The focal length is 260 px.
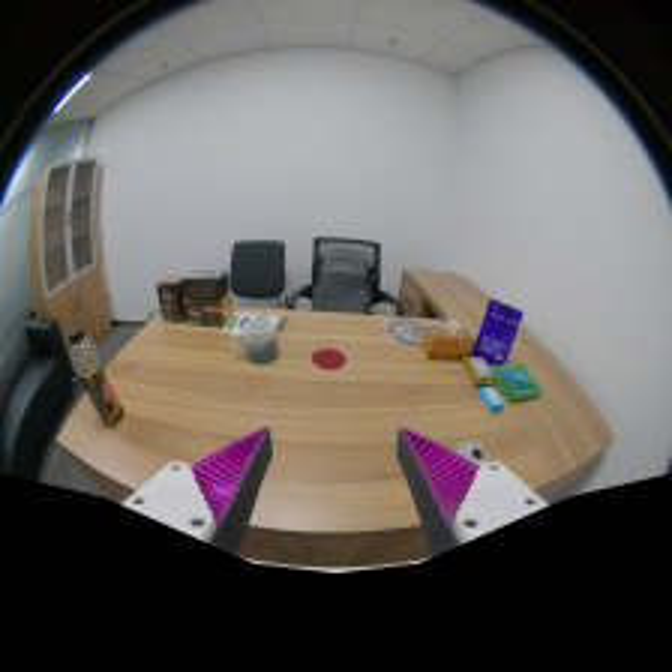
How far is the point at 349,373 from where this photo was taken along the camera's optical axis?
0.654 metres

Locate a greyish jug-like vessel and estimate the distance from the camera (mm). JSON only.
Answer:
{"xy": [259, 337], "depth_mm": 618}

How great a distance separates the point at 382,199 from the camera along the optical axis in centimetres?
171.4

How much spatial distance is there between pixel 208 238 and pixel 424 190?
5.566 feet

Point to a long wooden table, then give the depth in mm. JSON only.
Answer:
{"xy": [301, 421], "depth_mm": 504}

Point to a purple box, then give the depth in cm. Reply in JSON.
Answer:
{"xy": [499, 325], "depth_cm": 69.7}

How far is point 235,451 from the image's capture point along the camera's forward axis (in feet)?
0.384

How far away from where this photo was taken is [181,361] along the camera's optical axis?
62.0 cm

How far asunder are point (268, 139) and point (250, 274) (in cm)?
102.6

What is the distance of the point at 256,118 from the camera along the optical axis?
1.333 meters

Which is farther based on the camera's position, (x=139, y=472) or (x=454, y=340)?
(x=454, y=340)

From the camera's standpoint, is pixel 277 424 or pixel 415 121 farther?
pixel 415 121

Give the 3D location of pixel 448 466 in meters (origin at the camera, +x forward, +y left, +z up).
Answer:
(0.102, -0.051, -0.061)

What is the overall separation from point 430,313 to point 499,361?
2.225ft

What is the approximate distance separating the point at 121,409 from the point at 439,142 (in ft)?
7.637

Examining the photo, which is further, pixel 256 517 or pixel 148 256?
pixel 148 256

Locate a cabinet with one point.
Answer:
(67,226)

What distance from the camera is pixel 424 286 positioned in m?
1.356

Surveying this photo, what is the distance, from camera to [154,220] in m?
1.621

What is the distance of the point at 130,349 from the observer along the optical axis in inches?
24.65

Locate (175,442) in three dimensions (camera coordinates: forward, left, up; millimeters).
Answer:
(402, 314, -209)
